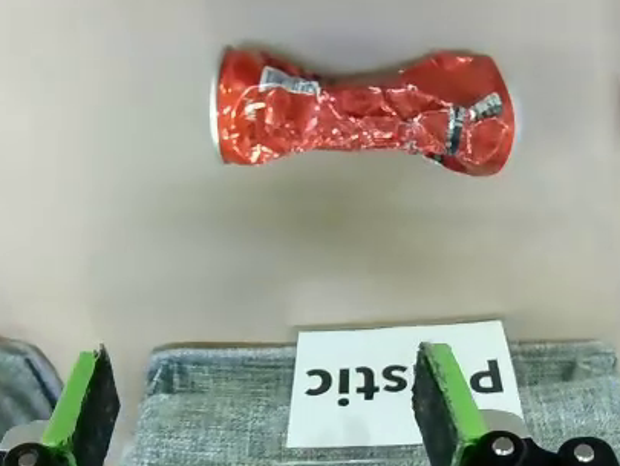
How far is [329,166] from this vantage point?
0.268 metres

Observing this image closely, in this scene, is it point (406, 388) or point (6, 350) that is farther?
point (6, 350)

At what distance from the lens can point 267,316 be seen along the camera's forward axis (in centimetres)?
29.8

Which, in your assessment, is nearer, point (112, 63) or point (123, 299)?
point (112, 63)

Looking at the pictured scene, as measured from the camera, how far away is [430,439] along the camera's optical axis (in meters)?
0.125

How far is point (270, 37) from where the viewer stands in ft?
0.816

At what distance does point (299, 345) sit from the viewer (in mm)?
287

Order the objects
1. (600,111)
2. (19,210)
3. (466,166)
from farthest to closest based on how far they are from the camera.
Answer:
(19,210) > (600,111) > (466,166)

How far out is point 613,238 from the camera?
268 mm

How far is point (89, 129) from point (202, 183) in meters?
0.067

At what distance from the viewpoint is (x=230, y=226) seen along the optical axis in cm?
28.2

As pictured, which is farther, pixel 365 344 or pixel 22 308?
pixel 22 308

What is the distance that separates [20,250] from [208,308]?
0.392 ft

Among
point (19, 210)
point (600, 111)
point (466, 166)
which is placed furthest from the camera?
point (19, 210)

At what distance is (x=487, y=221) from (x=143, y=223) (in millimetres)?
179

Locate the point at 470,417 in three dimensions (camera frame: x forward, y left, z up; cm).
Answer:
(10.9, -3.4, -3.8)

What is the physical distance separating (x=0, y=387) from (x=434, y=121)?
276mm

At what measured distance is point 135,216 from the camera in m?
0.284

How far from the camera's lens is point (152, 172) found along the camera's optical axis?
275 mm

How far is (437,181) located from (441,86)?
62 mm

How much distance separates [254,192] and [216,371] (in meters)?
0.100

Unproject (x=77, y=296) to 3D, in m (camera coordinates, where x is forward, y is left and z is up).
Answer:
(0.305, 0.136, -0.038)

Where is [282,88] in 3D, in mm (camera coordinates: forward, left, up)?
(211, 10, 56)
